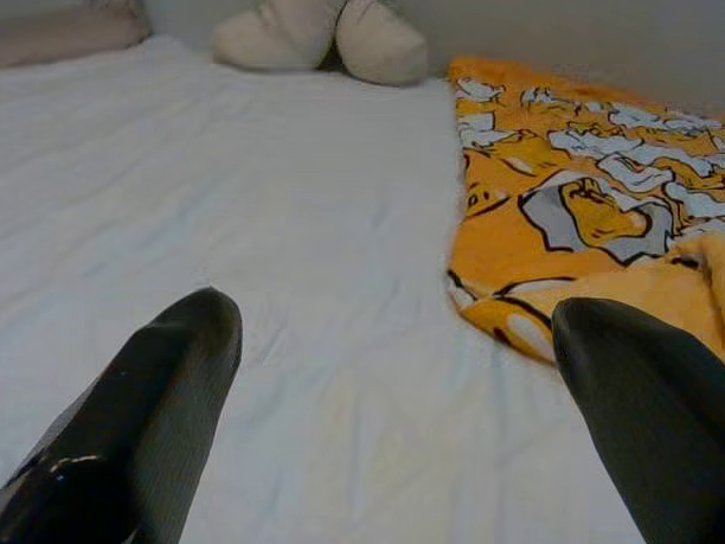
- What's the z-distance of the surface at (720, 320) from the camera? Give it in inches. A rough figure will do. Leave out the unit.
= 12
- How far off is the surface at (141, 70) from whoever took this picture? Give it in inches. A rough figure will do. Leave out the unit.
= 35
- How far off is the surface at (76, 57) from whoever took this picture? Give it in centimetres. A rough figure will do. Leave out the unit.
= 94
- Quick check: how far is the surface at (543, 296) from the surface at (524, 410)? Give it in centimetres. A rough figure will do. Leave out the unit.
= 10
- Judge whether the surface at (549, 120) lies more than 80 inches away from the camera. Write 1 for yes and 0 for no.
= 0
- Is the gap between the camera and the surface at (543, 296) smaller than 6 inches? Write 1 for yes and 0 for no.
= 0
